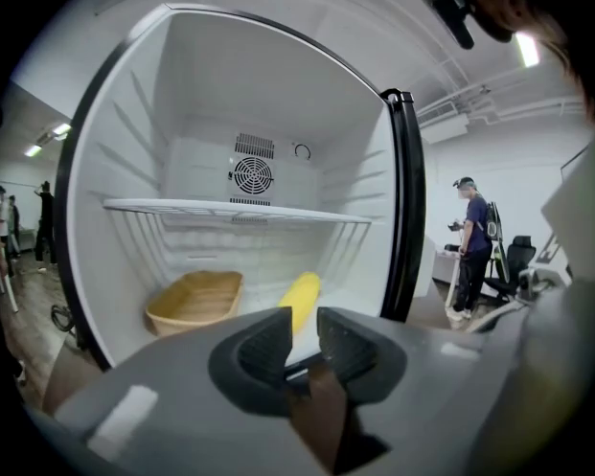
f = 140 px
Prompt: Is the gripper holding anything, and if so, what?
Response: It seems to be at a long yellow object, but whether it's gripped isn't clear.

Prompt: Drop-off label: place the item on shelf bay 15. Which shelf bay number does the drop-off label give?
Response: Bay 15.

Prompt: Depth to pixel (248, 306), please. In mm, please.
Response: 244

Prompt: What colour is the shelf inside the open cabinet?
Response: The shelf is white.

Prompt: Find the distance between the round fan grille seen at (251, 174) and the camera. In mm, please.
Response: 291

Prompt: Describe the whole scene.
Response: A gripper faces an open, mostly empty fridge-like cabinet with a shelf, a vent at the back, a tan basket and a yellow object inside. Around it is a bright room with white walls, and a person in a cap stands on the right near an office chair. More people are visible at the far left.

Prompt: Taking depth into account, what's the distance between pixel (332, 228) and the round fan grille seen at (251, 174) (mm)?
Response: 222

